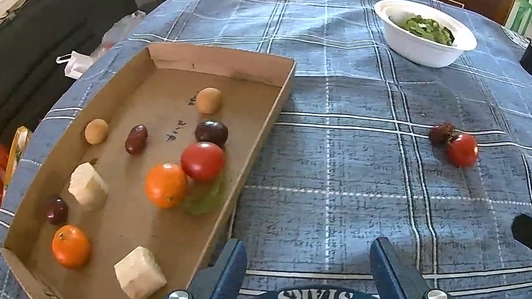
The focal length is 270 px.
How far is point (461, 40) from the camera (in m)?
0.312
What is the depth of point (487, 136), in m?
0.258
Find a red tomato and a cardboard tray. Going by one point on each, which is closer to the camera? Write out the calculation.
Red tomato: at (201, 159), depth: about 19.6 cm
Cardboard tray: at (154, 89), depth: about 27.9 cm
Depths: 19.6 < 27.9
Answer: red tomato
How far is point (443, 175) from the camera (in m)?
0.231
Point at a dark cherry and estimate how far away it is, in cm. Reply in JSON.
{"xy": [209, 131], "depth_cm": 21.8}
